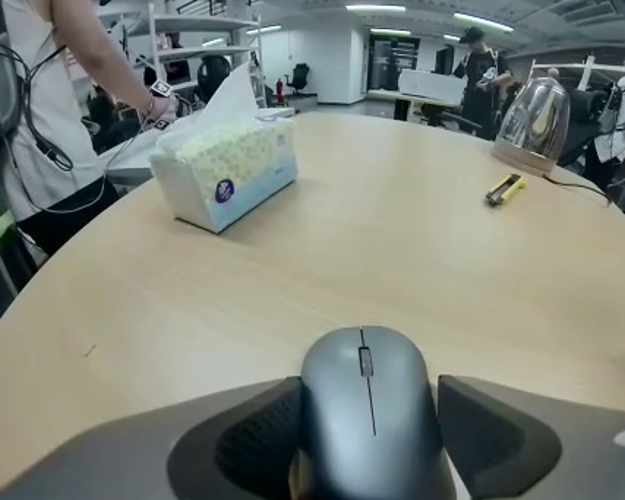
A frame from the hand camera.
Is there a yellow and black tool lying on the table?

Yes, there is.

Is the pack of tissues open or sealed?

Open, with a tissue sticking out

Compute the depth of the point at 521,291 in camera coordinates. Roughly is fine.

12cm

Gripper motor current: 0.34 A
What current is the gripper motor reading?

The gripper motor current reads 0.34 A.

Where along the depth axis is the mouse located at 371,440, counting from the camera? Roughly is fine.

6cm

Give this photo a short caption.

Gripper holding a mouse over a table

